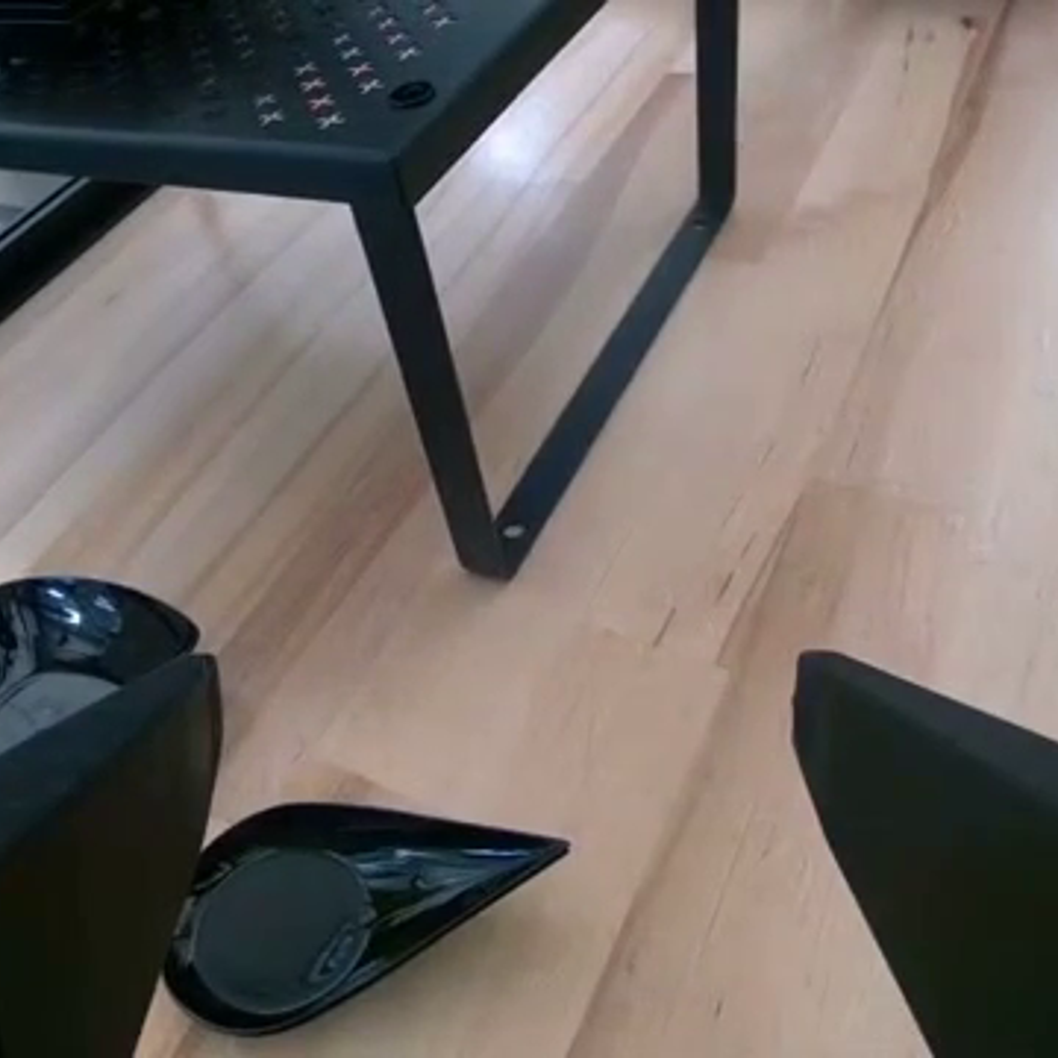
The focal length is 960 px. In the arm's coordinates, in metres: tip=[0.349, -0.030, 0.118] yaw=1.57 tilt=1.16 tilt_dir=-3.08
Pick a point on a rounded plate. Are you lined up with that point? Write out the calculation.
Rounded plate: pixel (1, 692)
Going straight down, the gripper lands: below the picture
Offset right in the picture ~ -0.151 m
Offset up in the picture ~ 0.101 m
Picture right, in the arm's axes = (cos(yaw), sin(yaw)) = (cos(1.57), sin(1.57)) = (0.001, 1.000)
Picture up, in the arm's axes = (-sin(yaw), cos(yaw)) = (-1.000, 0.001)
Move = offset right * picture right + offset up * picture up = -0.151 * (0.001, 1.000) + 0.101 * (-1.000, 0.001) = (-0.101, -0.151) m
New position = tip + move = (0.349, -0.030) + (-0.101, -0.151) = (0.248, -0.181) m
Distance to move = sqrt((-0.101)**2 + (-0.151)**2) = 0.182 m
Lined up (within 0.02 m)? 0.182 >= 0.02, so no
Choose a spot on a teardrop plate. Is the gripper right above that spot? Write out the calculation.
Teardrop plate: pixel (336, 912)
Going straight down, the gripper lands: below the picture
Offset right in the picture ~ -0.051 m
Offset up in the picture ~ 0.033 m
Picture right, in the arm's axes = (cos(yaw), sin(yaw)) = (cos(1.57), sin(1.57)) = (0.001, 1.000)
Picture up, in the arm's axes = (-sin(yaw), cos(yaw)) = (-1.000, 0.001)
Move = offset right * picture right + offset up * picture up = -0.051 * (0.001, 1.000) + 0.033 * (-1.000, 0.001) = (-0.033, -0.051) m
New position = tip + move = (0.349, -0.030) + (-0.033, -0.051) = (0.316, -0.081) m
Distance to move = sqrt((-0.033)**2 + (-0.051)**2) = 0.061 m
Lined up (within 0.02 m)? 0.061 >= 0.02, so no
